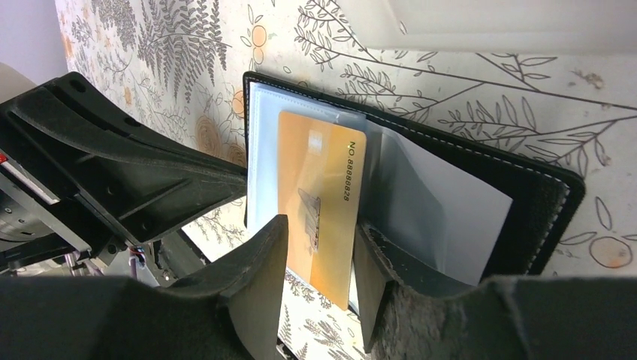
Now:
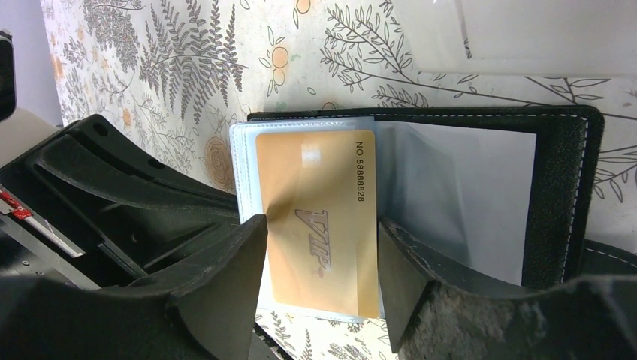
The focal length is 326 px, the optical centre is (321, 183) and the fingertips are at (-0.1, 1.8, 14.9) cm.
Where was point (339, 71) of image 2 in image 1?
[311, 50]
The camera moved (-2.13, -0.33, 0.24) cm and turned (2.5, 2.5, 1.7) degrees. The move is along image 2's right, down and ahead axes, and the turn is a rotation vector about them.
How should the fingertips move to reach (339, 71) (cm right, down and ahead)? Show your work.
Match in image 1: (311, 50)
Lens distortion: small
Corrected for the turn = (311, 50) rotated by (-2.5, -2.5, -1.7) degrees = (293, 67)
Disparity in x = 293 − 339 = -46 px
Pixels from centre = 293 − 321 = -28 px
Depth = (focal length × move right − pixels from centre × move ahead) ÷ disparity = (326 × (-2.13) − (-28) × 0.24) ÷ (-46) = (-694.38 − (-6.72)) ÷ (-46) = -687.66 ÷ (-46) = 14.9 cm
Right of the camera = (x − centre x) × depth ÷ focal length = (339 − 321) × 14.9 ÷ 326 = 0.8 cm
Down from the camera = (y − centre y) × depth ÷ focal length = (71 − 183) × 14.9 ÷ 326 = -5.1 cm
From the fingertips = (right, down, depth) − fingertips = (0.8, -5.1, 14.9) − (-0.1, 1.8, 14.9) = (0.9, -6.9, 0.0) cm
Would the fingertips close on that exact spot? no
